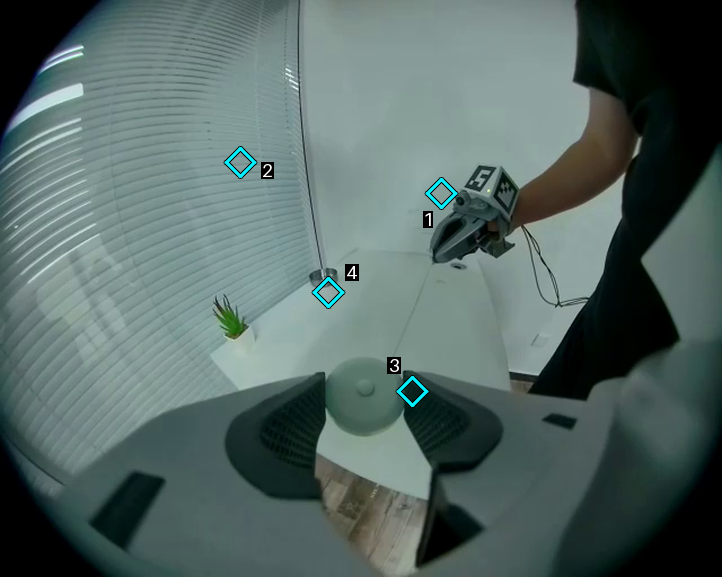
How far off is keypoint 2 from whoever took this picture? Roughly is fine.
Approximately 350 millimetres.
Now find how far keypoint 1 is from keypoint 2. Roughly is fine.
About 760 millimetres, straight-line.
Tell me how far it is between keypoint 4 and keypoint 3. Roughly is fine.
roughly 505 millimetres
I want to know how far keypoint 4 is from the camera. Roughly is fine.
About 564 millimetres from the camera.
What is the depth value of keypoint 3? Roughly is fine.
About 79 millimetres.
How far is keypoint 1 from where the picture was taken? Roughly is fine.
It's about 656 millimetres away.
